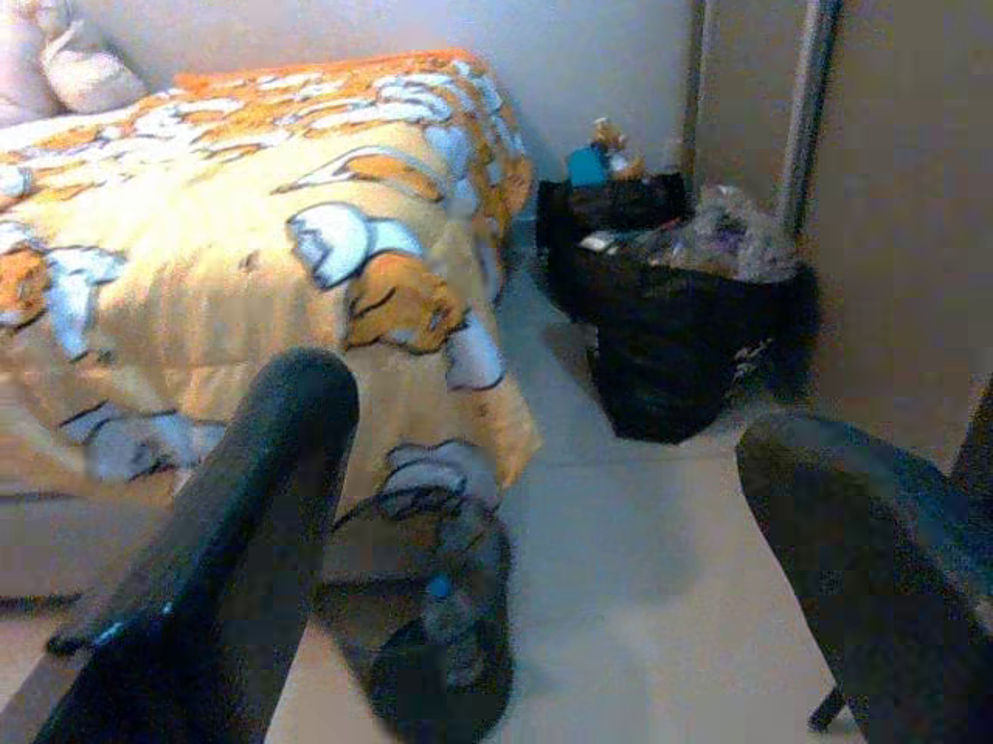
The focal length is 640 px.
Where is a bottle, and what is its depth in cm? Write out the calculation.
Pixel: (446, 619)
Opposite edges: (441, 575), (460, 685)
Size in the image = sqrt((460 - 441)**2 + (685 - 575)**2) = 112 px
Actual size ~ 13.7 cm
Distance from the camera = focal length * actual size / size in the image = 640 * 13.7 / 112 = 78.3 cm
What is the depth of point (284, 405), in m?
0.085
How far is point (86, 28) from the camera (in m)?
1.681
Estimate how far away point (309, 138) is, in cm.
100.3
